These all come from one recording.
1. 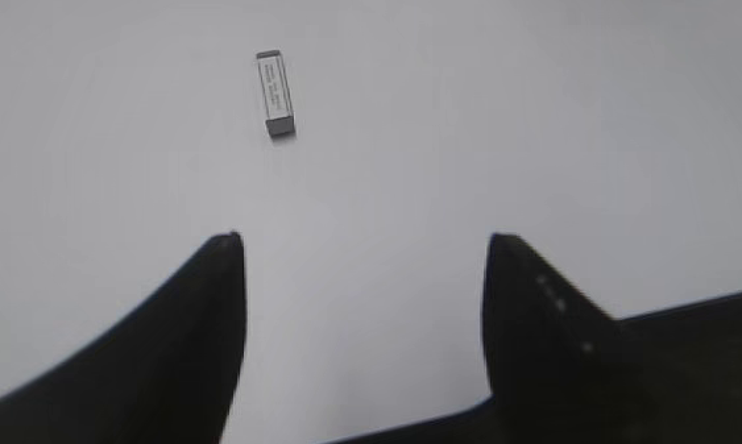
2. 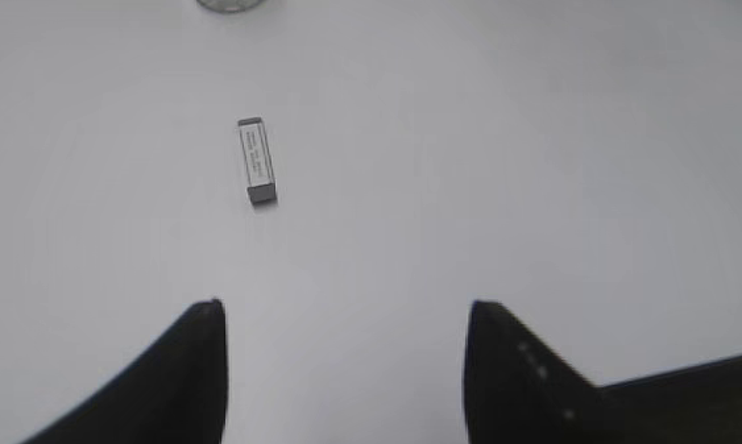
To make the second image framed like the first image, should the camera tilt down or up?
down
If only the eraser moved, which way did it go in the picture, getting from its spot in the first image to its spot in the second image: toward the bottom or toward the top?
toward the bottom
